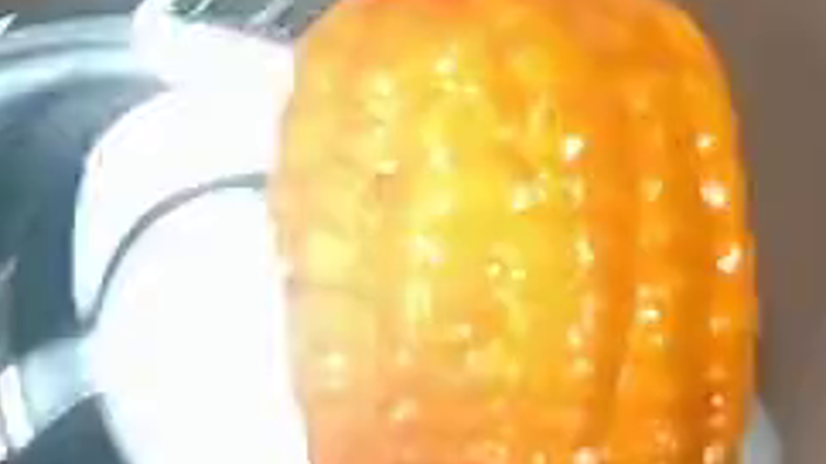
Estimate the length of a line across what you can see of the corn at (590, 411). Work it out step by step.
Real span ≈ 4.3 cm
Opposite edges: (302, 411), (749, 411)
Apparent span = 749 - 302 = 447 px
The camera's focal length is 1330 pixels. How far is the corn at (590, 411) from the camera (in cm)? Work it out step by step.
Depth = focal length × real span / apparent span = 1330 × 4.3 / 447 = 12.8 cm
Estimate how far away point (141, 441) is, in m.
0.423
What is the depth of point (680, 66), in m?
0.128
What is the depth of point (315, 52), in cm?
13.1
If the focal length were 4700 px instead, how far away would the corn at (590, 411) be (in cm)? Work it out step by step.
Depth = focal length × real span / apparent span = 4700 × 4.3 / 447 = 45.2 cm
